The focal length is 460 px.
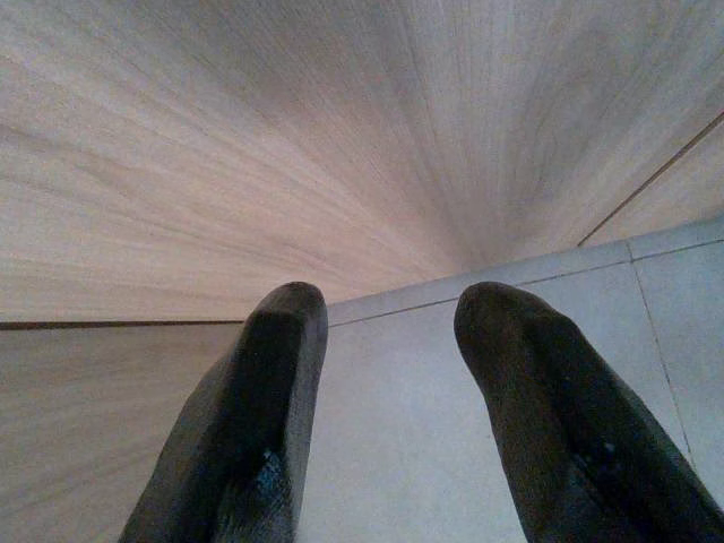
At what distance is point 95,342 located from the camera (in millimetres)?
464

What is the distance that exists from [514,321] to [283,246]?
244mm

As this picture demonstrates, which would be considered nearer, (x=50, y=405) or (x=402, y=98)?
(x=402, y=98)

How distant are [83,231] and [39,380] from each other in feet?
0.939

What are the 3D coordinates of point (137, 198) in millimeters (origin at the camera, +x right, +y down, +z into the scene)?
(-87, -27, 177)

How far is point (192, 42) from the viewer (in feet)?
0.324

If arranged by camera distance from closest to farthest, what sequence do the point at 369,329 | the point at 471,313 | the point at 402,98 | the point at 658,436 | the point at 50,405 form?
the point at 658,436, the point at 471,313, the point at 402,98, the point at 50,405, the point at 369,329

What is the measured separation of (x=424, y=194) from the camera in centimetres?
25.0

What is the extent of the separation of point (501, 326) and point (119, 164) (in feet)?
0.427

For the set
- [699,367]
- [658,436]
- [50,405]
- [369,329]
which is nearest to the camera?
[658,436]

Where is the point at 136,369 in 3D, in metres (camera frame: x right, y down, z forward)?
(-0.249, 0.108, 0.502)

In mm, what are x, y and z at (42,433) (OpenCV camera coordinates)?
(-281, 143, 402)

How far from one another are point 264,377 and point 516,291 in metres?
0.052

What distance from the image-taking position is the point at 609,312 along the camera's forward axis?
0.629 m

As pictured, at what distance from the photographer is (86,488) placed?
0.426 meters

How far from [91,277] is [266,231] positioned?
0.123 metres

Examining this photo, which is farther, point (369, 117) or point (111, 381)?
point (111, 381)

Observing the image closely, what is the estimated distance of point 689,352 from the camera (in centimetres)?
59.7

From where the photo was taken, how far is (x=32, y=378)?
40.2 centimetres

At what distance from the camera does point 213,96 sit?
0.119 m

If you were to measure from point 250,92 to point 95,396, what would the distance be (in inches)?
17.39

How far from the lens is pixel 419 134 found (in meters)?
0.169
